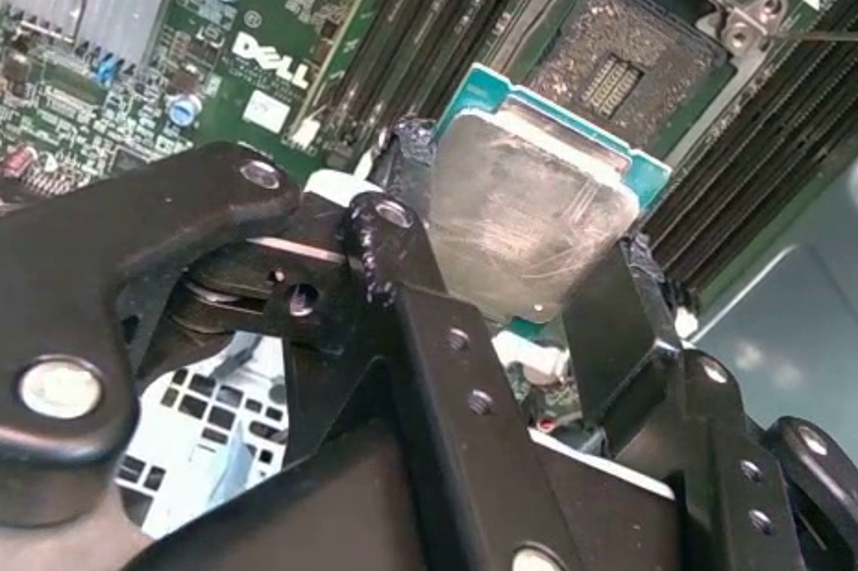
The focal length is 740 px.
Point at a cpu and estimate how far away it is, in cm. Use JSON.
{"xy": [524, 194], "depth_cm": 14.3}
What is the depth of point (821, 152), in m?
0.252
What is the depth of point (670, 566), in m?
0.080
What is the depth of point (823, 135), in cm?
25.2
